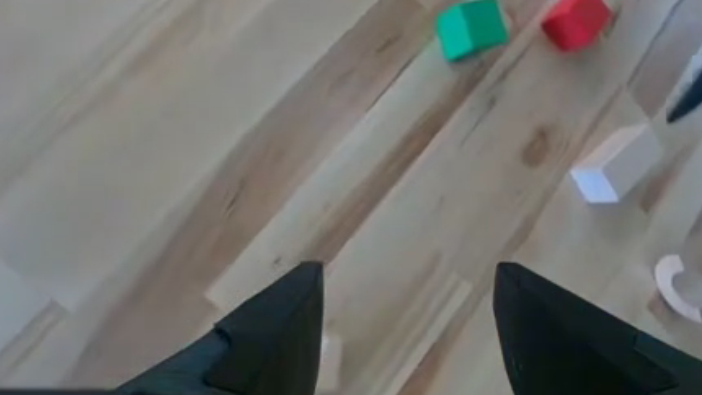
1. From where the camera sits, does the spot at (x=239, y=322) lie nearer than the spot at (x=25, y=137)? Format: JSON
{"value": true}
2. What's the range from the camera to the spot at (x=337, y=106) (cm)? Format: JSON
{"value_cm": 33.2}
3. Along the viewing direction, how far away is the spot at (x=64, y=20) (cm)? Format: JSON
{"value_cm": 28.3}
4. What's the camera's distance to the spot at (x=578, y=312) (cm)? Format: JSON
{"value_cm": 8.2}
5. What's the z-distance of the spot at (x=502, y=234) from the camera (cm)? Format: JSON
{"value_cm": 36.7}
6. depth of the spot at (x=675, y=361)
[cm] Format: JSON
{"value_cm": 6.6}
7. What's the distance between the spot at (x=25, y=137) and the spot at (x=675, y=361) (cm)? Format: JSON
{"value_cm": 29.9}
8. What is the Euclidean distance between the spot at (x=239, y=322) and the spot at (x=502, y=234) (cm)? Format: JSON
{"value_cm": 31.5}
